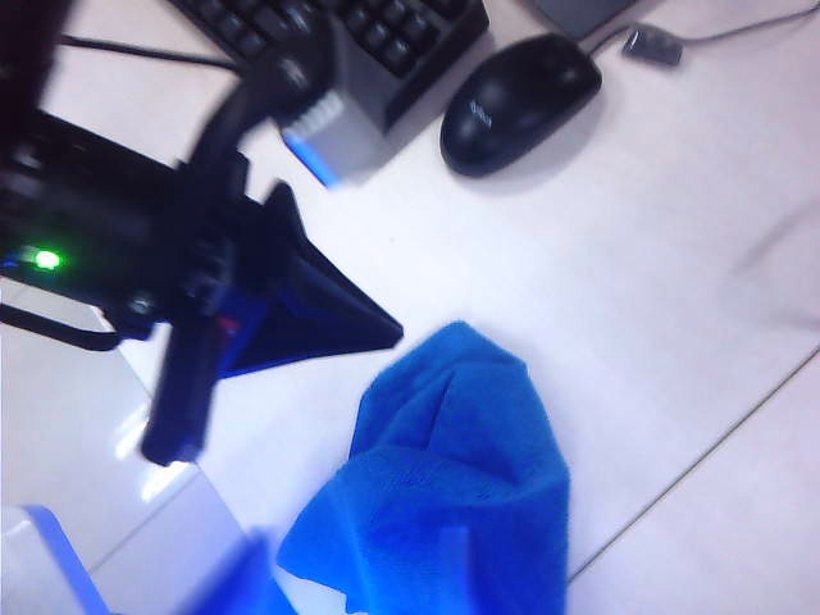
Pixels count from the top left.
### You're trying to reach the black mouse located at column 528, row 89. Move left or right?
right

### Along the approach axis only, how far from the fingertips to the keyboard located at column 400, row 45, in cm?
approx. 34.1 cm

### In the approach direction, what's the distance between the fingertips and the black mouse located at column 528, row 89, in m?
approx. 0.313 m

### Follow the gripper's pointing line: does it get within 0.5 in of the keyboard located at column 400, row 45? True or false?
false

